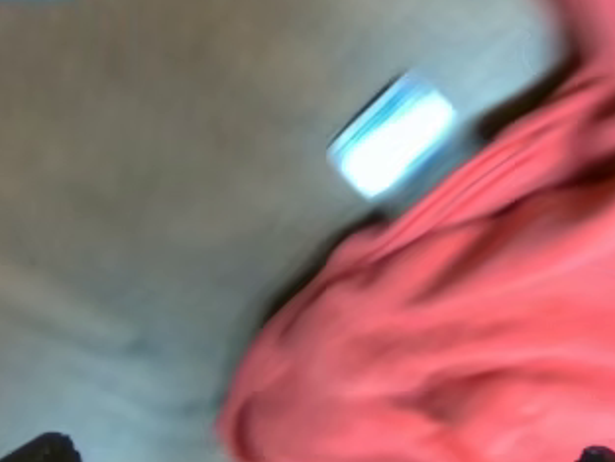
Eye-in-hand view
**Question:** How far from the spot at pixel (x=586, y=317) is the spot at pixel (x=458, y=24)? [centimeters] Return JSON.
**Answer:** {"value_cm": 11.0}

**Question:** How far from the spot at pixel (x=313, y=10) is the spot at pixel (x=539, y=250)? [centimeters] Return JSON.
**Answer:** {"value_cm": 10.8}

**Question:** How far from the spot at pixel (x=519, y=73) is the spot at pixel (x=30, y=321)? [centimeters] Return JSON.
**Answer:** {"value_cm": 18.5}

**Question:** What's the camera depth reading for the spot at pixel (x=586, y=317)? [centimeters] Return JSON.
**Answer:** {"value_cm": 22.1}

